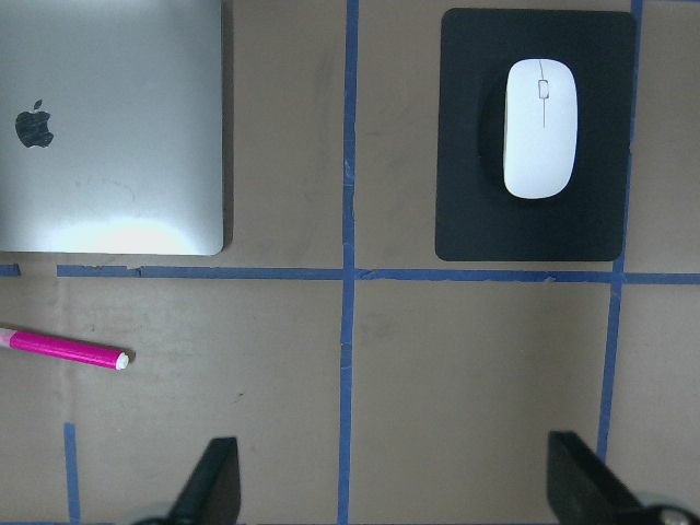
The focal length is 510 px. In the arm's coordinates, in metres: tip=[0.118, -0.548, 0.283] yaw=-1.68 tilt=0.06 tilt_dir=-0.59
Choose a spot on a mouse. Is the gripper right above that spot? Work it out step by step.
Mouse: at (540, 127)
Where the gripper would land: (358, 309)
Gap right in the image ~ 0.146 m
Gap up in the image ~ 0.146 m
Image right, in the arm's axes = (cos(yaw), sin(yaw)) = (cos(-1.68), sin(-1.68)) = (-0.109, -0.994)
Image up, in the arm's axes = (-sin(yaw), cos(yaw)) = (0.994, -0.109)
Move = gap right * image right + gap up * image up = 0.146 * (-0.109, -0.994) + 0.146 * (0.994, -0.109) = (0.129, -0.161) m
Goal = tip + move = (0.118, -0.548) + (0.129, -0.161) = (0.247, -0.709) m
Distance to move = sqrt(0.129**2 + (-0.161)**2) = 0.206 m
Lined up (within 0.02 m)? 0.206 >= 0.02, so no
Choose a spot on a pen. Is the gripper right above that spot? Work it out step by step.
Pen: at (66, 350)
Where the gripper would land: (358, 309)
Gap right in the image ~ -0.252 m
Gap up in the image ~ -0.029 m
Image right, in the arm's axes = (cos(yaw), sin(yaw)) = (cos(-1.68), sin(-1.68)) = (-0.109, -0.994)
Image up, in the arm's axes = (-sin(yaw), cos(yaw)) = (0.994, -0.109)
Move = gap right * image right + gap up * image up = -0.252 * (-0.109, -0.994) + (-0.029) * (0.994, -0.109) = (-0.001, 0.254) m
Goal = tip + move = (0.118, -0.548) + (-0.001, 0.254) = (0.117, -0.294) m
Distance to move = sqrt((-0.001)**2 + 0.254**2) = 0.254 m
Lined up (within 0.02 m)? 0.254 >= 0.02, so no
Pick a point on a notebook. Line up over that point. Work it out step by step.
Notebook: at (109, 125)
Where the gripper would land: (358, 309)
Gap right in the image ~ -0.200 m
Gap up in the image ~ 0.159 m
Image right, in the arm's axes = (cos(yaw), sin(yaw)) = (cos(-1.68), sin(-1.68)) = (-0.109, -0.994)
Image up, in the arm's axes = (-sin(yaw), cos(yaw)) = (0.994, -0.109)
Move = gap right * image right + gap up * image up = -0.200 * (-0.109, -0.994) + 0.159 * (0.994, -0.109) = (0.180, 0.181) m
Goal = tip + move = (0.118, -0.548) + (0.180, 0.181) = (0.298, -0.367) m
Distance to move = sqrt(0.180**2 + 0.181**2) = 0.255 m
Lined up to begin with (within 0.02 m)? 0.255 >= 0.02, so no
